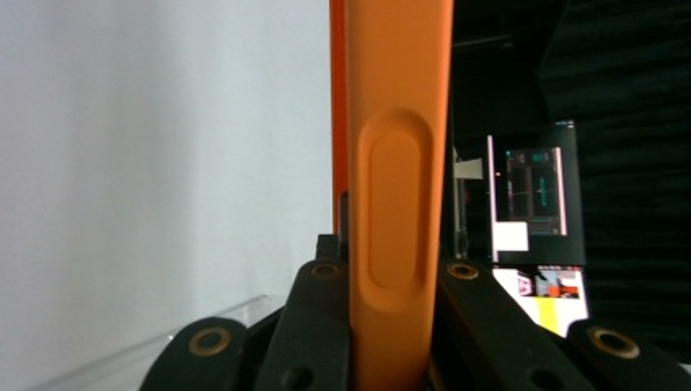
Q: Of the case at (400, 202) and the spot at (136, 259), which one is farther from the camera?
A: The spot at (136, 259)
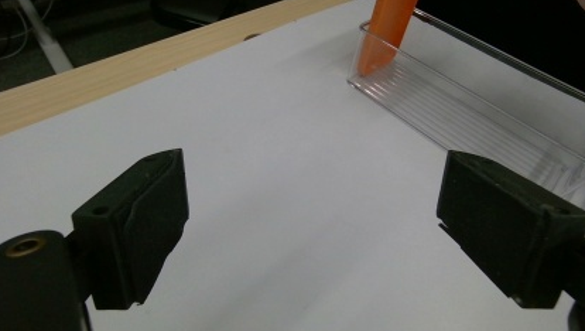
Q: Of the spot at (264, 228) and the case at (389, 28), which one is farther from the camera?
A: The case at (389, 28)
